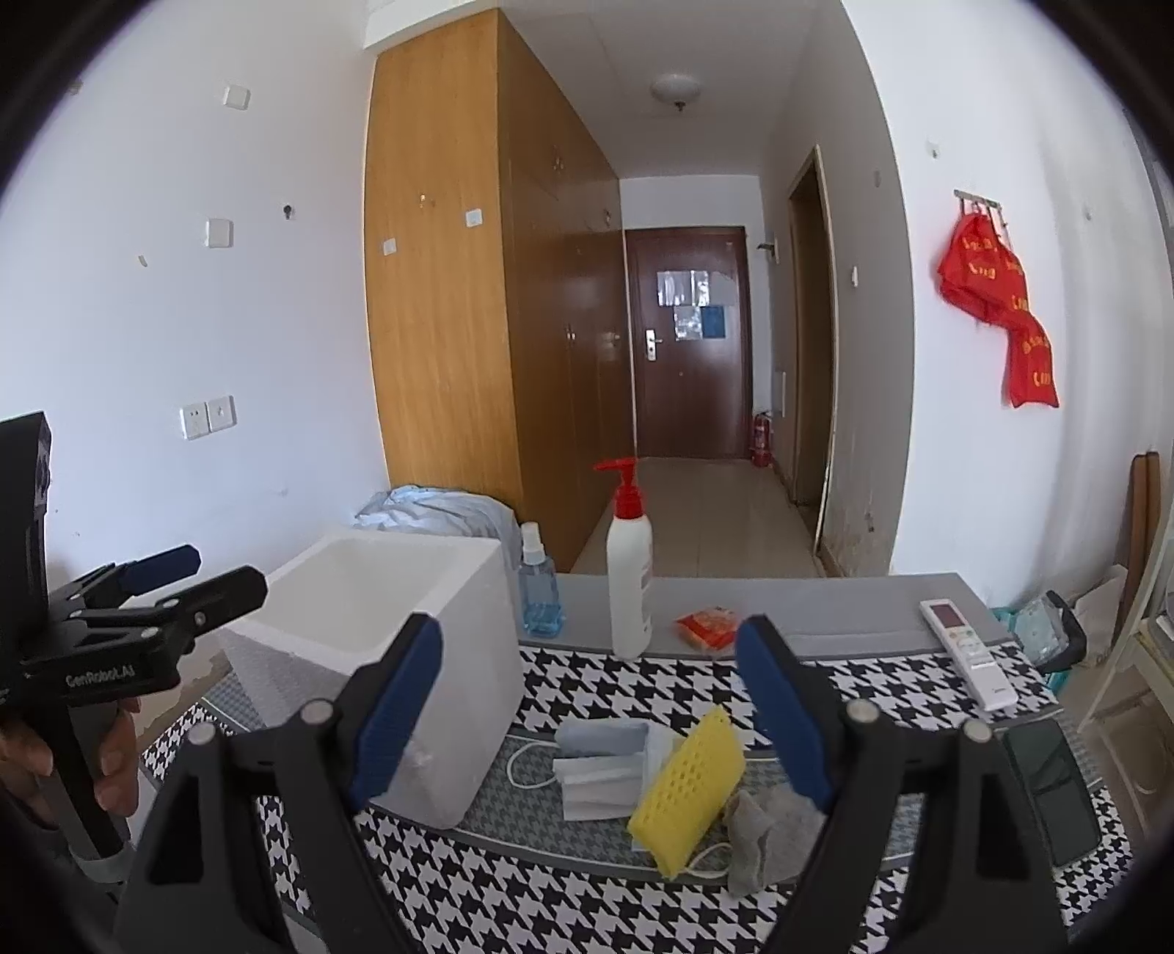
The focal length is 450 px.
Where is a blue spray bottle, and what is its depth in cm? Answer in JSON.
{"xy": [540, 595], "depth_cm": 47.4}
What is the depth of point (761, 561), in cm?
211.1
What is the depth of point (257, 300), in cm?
96.4
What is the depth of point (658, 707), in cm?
36.8
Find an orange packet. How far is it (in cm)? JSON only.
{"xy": [709, 628], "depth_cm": 43.9}
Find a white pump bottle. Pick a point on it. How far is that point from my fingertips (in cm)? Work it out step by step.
Where the fingertips would meet: pixel (591, 623), depth ≈ 12.9 cm
White pump bottle: pixel (629, 580), depth ≈ 40.6 cm
Forward = object depth − fingertip depth = 40.6 − 12.9 = 27.7 cm
Right of the fingertips ≈ 3.7 cm
Down from the fingertips ≈ 3.8 cm
Straight-line distance = √(forward² + right² + down²) = √(27.7² + 3.7² + 3.8²) = 28.2 cm
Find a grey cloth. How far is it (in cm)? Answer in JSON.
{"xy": [764, 830], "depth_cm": 19.3}
